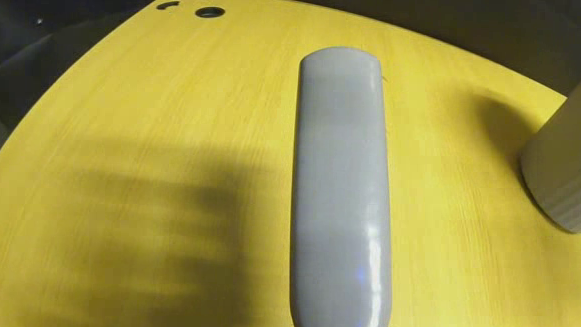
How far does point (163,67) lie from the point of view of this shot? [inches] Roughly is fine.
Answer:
about 16 in
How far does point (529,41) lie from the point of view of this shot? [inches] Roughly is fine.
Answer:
about 19 in
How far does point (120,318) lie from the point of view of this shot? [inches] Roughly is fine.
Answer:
about 8 in
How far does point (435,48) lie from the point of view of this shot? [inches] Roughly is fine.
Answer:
about 22 in
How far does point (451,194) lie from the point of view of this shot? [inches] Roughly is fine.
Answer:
about 13 in
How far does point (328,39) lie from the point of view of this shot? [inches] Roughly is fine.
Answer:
about 20 in
